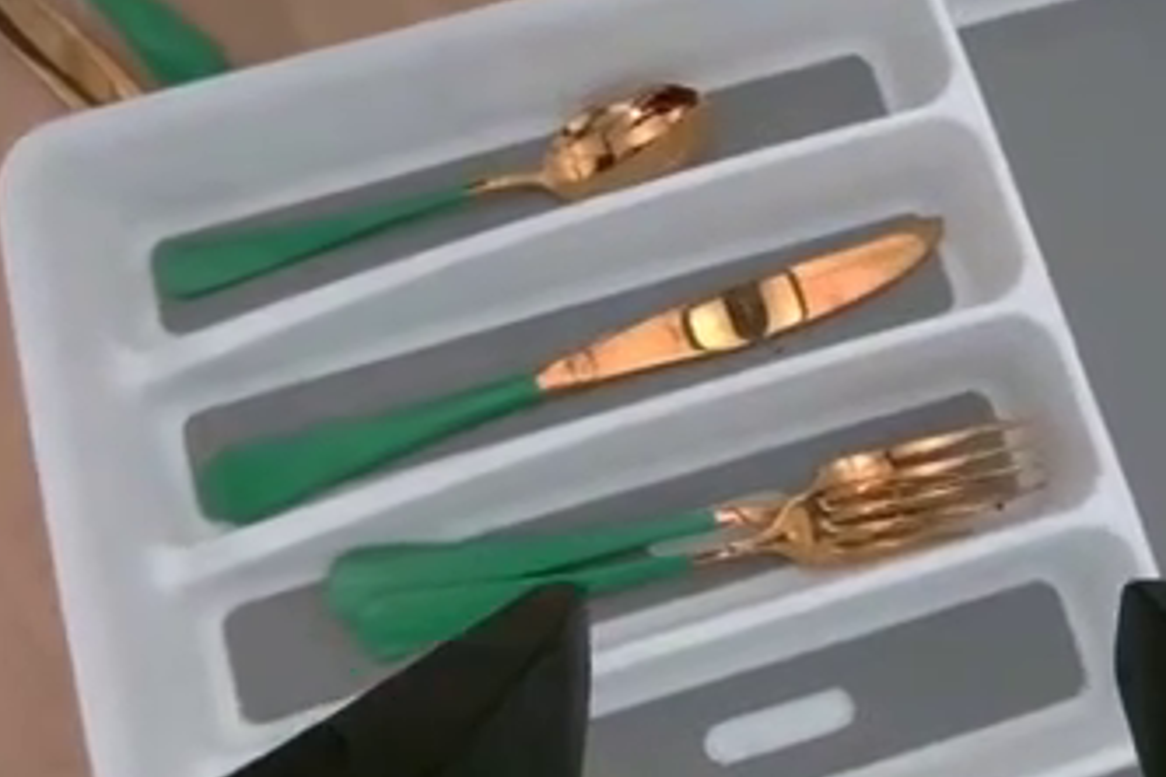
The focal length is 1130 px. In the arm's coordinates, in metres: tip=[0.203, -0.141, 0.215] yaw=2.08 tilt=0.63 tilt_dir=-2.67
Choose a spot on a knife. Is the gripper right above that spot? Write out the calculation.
Knife: pixel (586, 365)
Where the gripper would land: (756, 707)
Offset right in the picture ≈ -0.051 m
Offset up in the picture ≈ 0.098 m
Picture right, in the arm's axes = (cos(yaw), sin(yaw)) = (cos(2.08), sin(2.08)) = (-0.487, 0.873)
Picture up, in the arm's axes = (-sin(yaw), cos(yaw)) = (-0.873, -0.487)
Move = offset right * picture right + offset up * picture up = -0.051 * (-0.487, 0.873) + 0.098 * (-0.873, -0.487) = (-0.061, -0.092) m
Target = tip + move = (0.203, -0.141) + (-0.061, -0.092) = (0.142, -0.233) m
Distance to move = sqrt((-0.061)^2 + (-0.092)^2) = 0.110 m
Lined up (within 0.02 m)? 0.110 >= 0.02, so no
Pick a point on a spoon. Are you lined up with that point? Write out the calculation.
Spoon: pixel (264, 253)
Where the gripper would land: (756, 707)
Offset right in the picture ≈ -0.150 m
Offset up in the picture ≈ 0.132 m
Picture right, in the arm's axes = (cos(yaw), sin(yaw)) = (cos(2.08), sin(2.08)) = (-0.487, 0.873)
Picture up, in the arm's axes = (-sin(yaw), cos(yaw)) = (-0.873, -0.487)
Move = offset right * picture right + offset up * picture up = -0.150 * (-0.487, 0.873) + 0.132 * (-0.873, -0.487) = (-0.042, -0.195) m
Target = tip + move = (0.203, -0.141) + (-0.042, -0.195) = (0.161, -0.336) m
Distance to move = sqrt((-0.042)^2 + (-0.195)^2) = 0.199 m
Lined up (within 0.02 m)? 0.199 >= 0.02, so no
